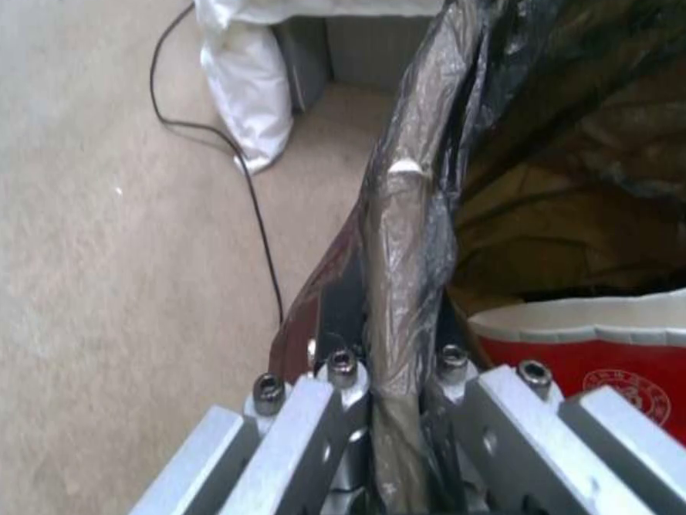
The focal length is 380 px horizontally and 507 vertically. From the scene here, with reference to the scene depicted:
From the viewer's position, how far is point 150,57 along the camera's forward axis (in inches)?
38.16

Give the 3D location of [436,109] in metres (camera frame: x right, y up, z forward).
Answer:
(0.029, 0.035, 0.119)

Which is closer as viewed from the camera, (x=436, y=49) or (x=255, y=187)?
(x=436, y=49)

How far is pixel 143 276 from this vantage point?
65.2 cm

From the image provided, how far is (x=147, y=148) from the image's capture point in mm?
807

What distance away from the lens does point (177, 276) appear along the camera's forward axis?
646mm

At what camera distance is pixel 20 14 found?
3.817 feet

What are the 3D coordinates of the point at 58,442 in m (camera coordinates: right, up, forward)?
(-0.410, -0.199, 0.536)

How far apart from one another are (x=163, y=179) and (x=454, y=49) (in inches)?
29.66

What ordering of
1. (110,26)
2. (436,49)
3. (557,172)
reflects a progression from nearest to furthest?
(436,49), (557,172), (110,26)

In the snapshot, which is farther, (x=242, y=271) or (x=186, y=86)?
(x=186, y=86)

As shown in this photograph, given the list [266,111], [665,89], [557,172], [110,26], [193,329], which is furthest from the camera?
[110,26]

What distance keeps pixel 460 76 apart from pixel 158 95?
936 millimetres

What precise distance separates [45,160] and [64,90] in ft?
0.658

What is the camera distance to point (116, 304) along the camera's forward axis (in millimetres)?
632

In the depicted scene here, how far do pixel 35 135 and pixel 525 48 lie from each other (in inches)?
42.91

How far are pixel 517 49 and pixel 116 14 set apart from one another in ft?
4.280

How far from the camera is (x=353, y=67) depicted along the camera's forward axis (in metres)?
0.804

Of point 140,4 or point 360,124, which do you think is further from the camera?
point 140,4

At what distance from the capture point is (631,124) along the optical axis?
181mm

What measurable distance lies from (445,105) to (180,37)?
1075 mm

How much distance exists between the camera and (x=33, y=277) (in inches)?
26.74

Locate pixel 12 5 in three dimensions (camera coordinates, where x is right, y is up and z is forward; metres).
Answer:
(-1.062, 0.607, 1.198)
